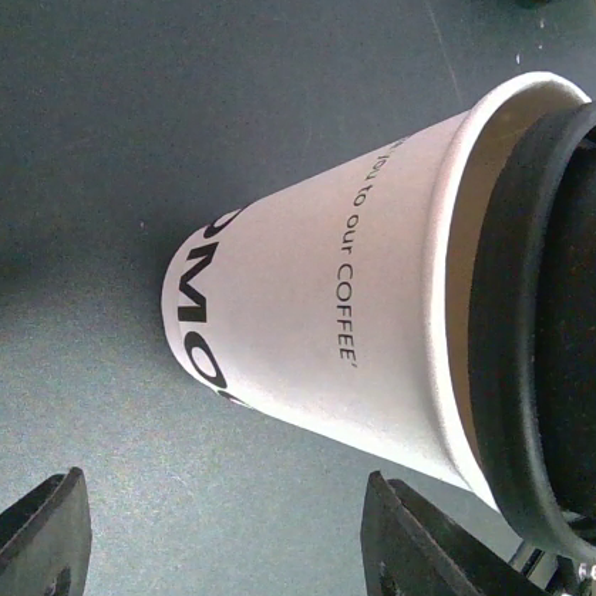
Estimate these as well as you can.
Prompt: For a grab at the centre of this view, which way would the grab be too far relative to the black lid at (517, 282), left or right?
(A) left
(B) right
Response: (A) left

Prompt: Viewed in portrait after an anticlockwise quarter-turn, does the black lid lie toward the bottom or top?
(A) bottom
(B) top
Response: (B) top

